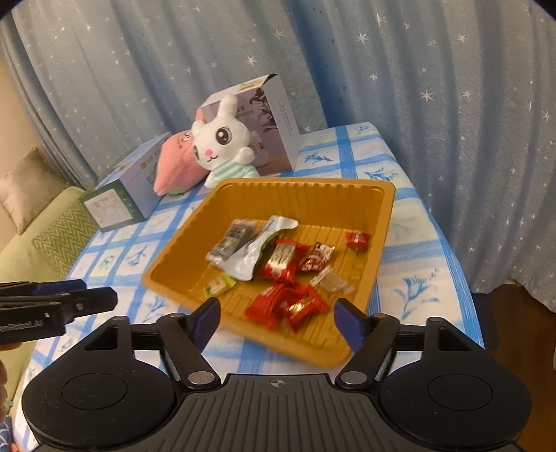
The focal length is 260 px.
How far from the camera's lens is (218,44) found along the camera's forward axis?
496 millimetres

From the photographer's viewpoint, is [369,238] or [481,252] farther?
[481,252]

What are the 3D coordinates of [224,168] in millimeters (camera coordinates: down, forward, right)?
(-122, 425, -89)

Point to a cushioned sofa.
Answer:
(38,222)

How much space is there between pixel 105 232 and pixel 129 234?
14.6cm

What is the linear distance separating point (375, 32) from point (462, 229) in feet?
1.925

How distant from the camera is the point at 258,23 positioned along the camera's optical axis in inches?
17.10

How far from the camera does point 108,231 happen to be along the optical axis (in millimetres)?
619

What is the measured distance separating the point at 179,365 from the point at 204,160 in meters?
0.424

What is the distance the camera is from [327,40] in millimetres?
477

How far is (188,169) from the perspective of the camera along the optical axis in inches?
21.39

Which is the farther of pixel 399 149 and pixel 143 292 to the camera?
pixel 399 149

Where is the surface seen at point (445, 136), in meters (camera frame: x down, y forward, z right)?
(-0.253, 0.500, 0.410)

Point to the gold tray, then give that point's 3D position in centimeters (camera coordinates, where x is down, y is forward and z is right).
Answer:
[382,215], at (-2.6, 24.9, 10.7)

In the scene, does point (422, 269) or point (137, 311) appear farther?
point (137, 311)

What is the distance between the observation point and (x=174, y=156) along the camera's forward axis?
0.530 m

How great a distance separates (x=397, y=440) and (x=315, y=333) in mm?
228

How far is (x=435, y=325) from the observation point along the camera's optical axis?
3.04 inches

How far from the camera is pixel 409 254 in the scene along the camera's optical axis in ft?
0.920
